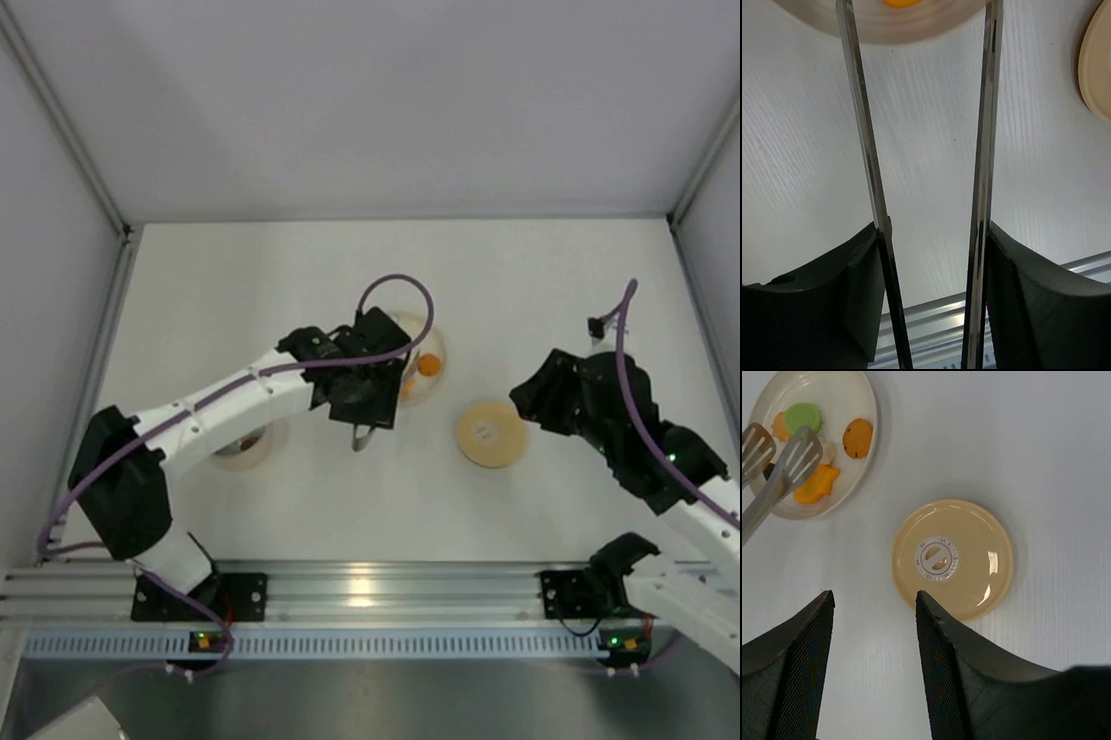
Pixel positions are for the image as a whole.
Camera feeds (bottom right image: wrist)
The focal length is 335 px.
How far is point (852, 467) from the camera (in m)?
0.37
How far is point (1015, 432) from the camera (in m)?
0.30
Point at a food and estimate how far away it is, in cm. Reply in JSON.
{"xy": [802, 418], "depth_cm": 39.2}
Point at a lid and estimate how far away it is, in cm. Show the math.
Position in the image: (952, 558)
Edges: (893, 543), (1012, 573)
Size in pixels = √((1012 - 893)² + (573 - 543)²) = 123 px
Actual size ≈ 11.5 cm
Distance = focal length × actual size / size in pixels = 335 × 11.5 / 123 = 31.3 cm
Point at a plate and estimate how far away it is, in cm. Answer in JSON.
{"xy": [839, 376], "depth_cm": 38.3}
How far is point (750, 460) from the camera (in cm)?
30.0
